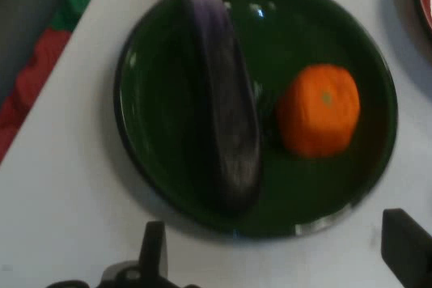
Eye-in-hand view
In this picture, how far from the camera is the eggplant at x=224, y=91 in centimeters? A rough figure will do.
37cm
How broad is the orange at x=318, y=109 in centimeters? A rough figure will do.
6cm
